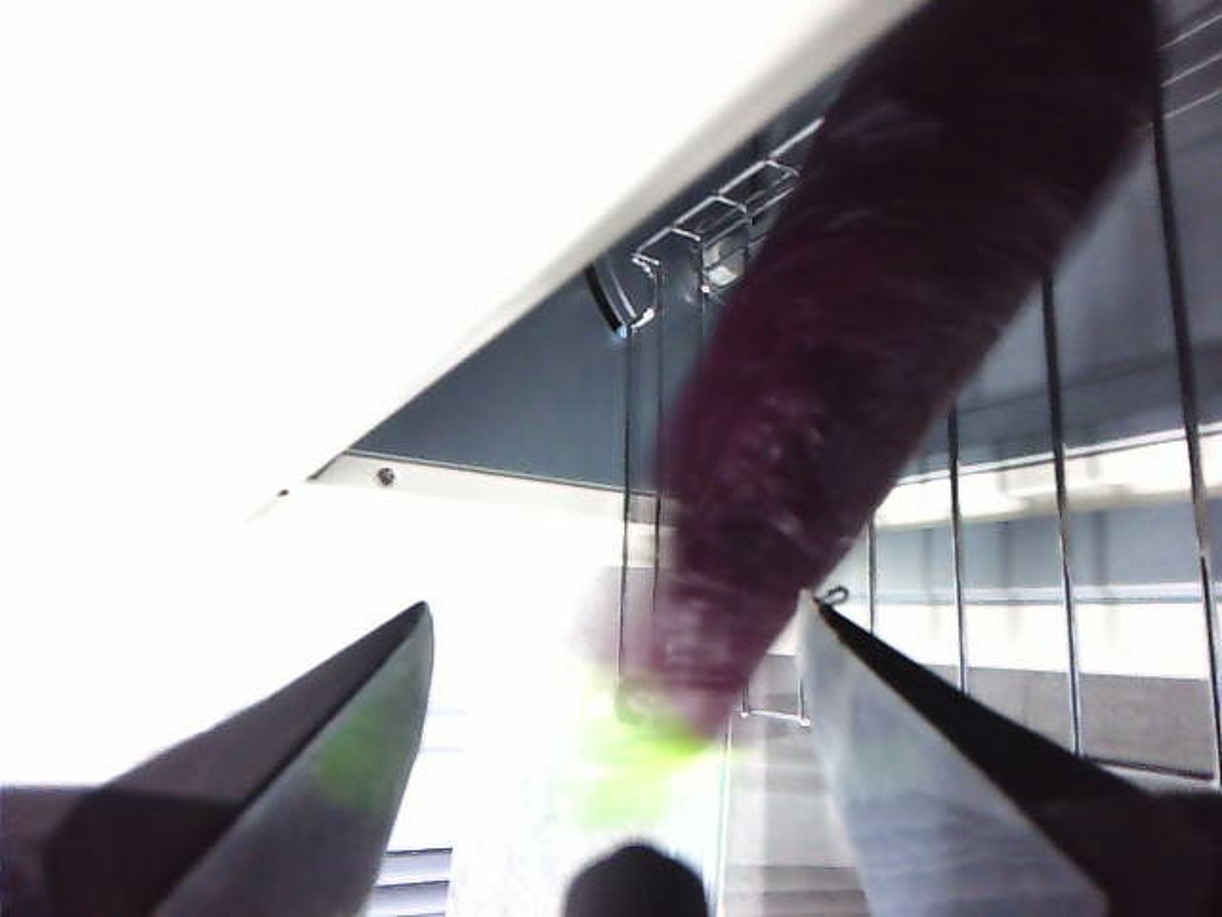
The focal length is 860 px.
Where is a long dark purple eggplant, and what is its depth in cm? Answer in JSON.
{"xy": [978, 132], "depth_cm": 12.9}
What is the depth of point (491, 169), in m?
0.109
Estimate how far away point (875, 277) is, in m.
0.138
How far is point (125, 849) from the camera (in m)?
0.060
